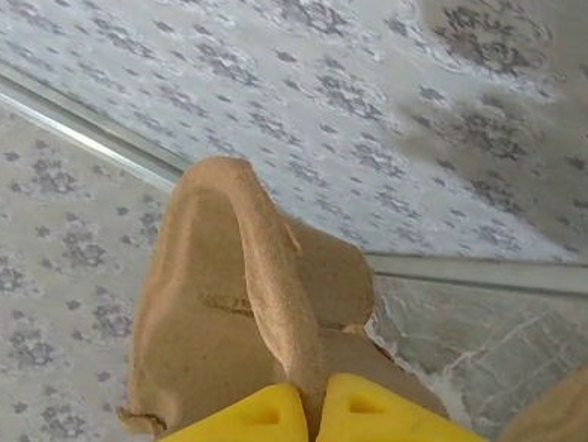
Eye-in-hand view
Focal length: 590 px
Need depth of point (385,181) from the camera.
464 mm

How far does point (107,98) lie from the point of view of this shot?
575 mm

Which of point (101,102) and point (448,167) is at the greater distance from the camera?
point (101,102)

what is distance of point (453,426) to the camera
75 mm

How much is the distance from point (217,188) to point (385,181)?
345 mm

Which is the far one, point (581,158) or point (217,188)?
point (581,158)

